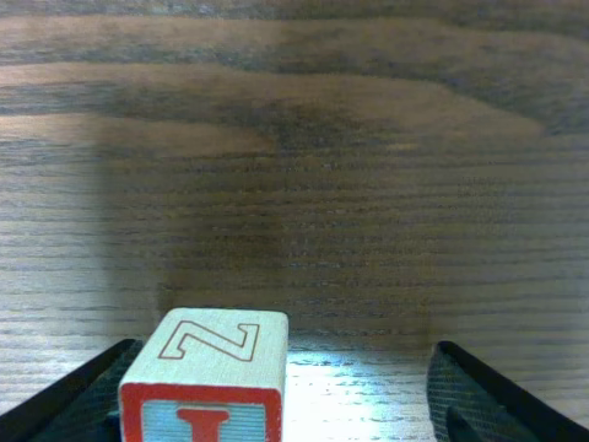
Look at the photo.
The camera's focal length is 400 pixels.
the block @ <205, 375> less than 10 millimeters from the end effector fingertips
no

